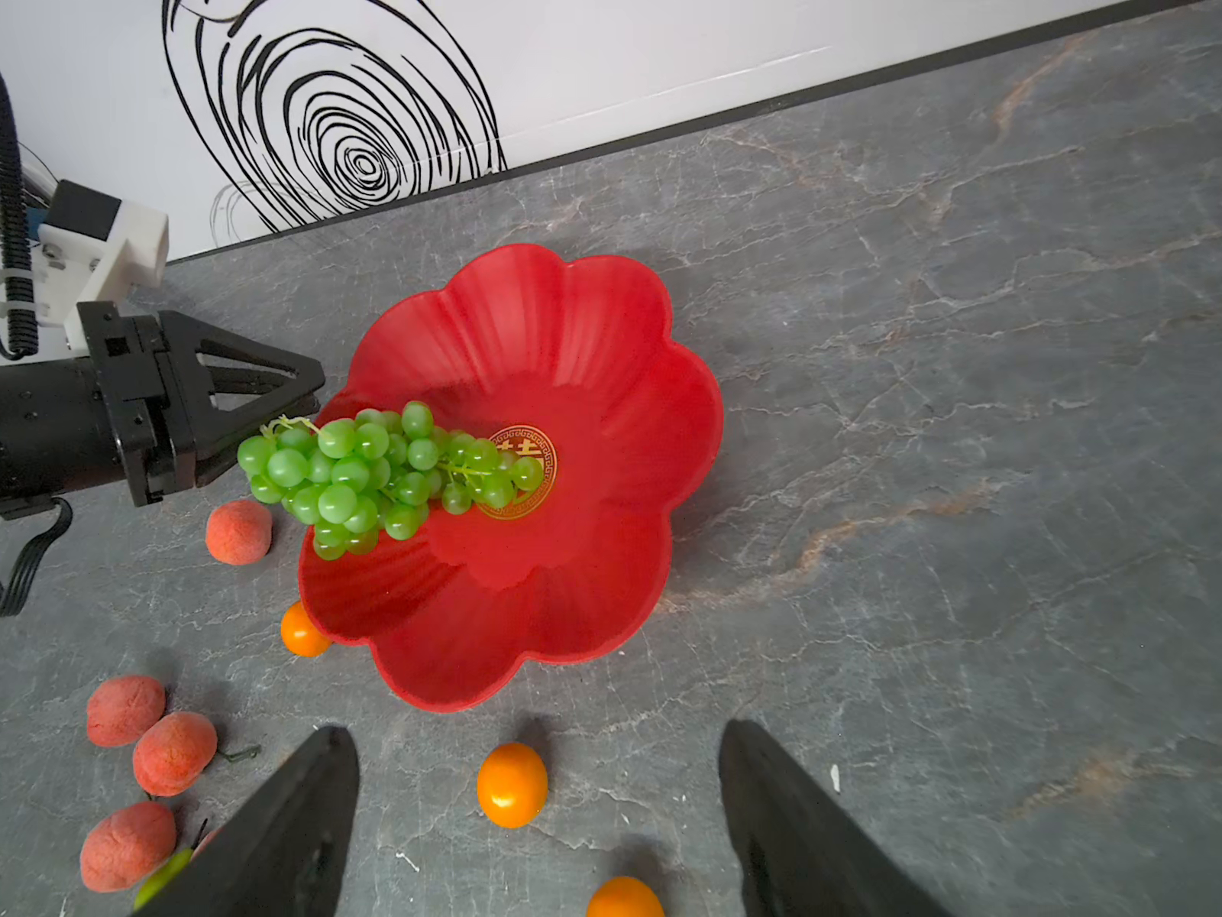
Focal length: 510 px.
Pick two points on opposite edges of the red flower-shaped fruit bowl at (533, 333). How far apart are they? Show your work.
Real size ≈ 24.3 cm
Edges: (409, 703), (590, 257)
Apparent size = √((590 − 409)² + (703 − 257)²) = 481 px
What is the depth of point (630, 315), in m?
0.29
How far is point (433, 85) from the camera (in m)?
0.44
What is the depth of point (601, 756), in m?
0.25
